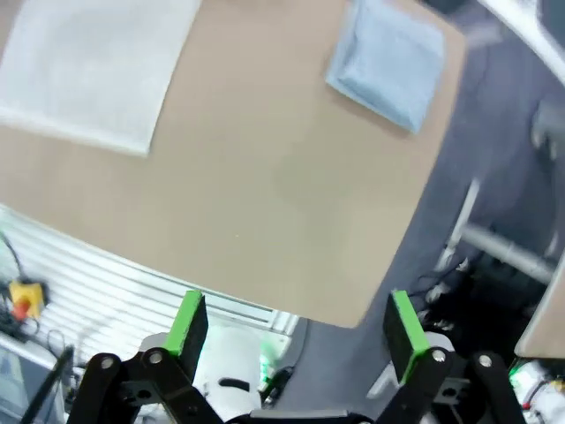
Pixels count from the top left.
Question: Do you think pixel (130, 311) or the cream-white towel @ (98, 66) is closer to the camera?
Answer: cream-white towel @ (98, 66)

Question: Give the depth of the folded blue-grey towel @ (388, 62) relative to the camera. [millimeters] Leave out the unit.
Answer: 443

Question: How far into the scene is pixel (78, 165), counting from the camera, in millimeters? Leave out the unit.
Answer: 437

Question: Depth estimate for pixel (236, 143), please. [millimeters] Leave out the unit.
Answer: 467

Question: is the camera less than 300 mm away from pixel (364, 261)
Reply YES or NO.
Answer: NO

